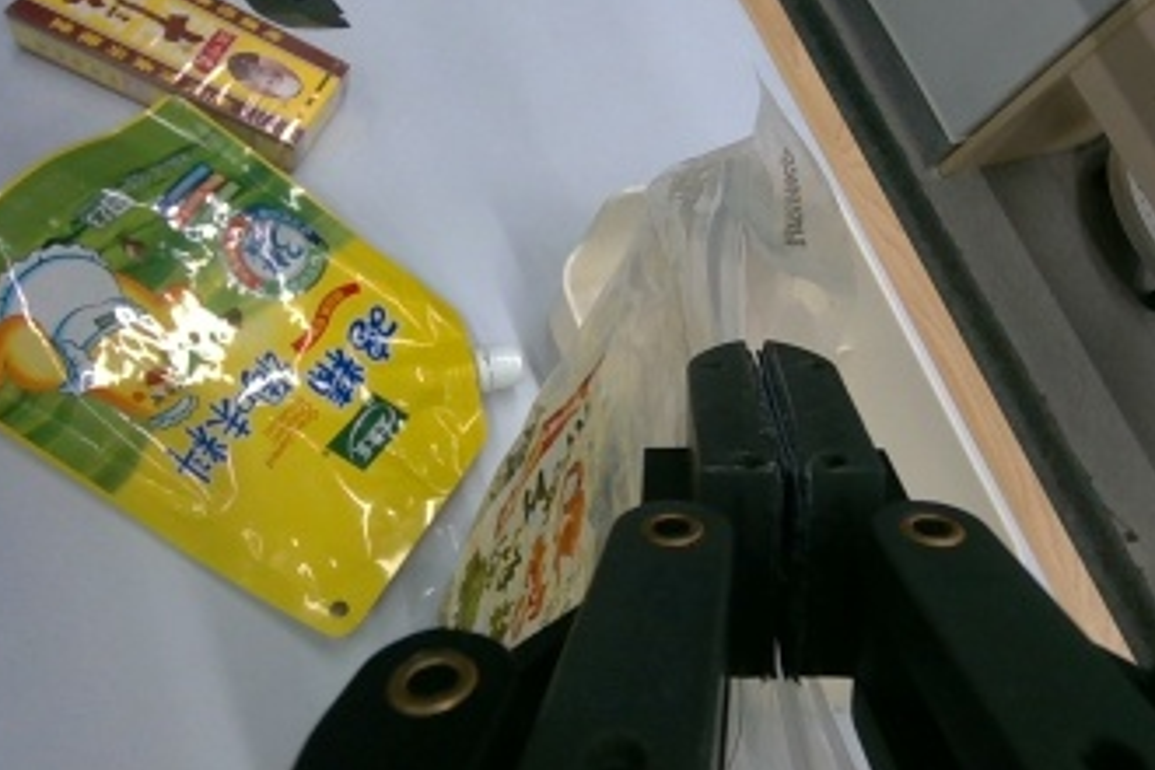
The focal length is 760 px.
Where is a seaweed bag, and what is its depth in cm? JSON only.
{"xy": [197, 344], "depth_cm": 30.3}
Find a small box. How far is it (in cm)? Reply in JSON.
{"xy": [110, 15], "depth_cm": 33.3}
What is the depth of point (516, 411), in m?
0.366
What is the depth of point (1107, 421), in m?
1.514
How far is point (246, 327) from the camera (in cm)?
31.5
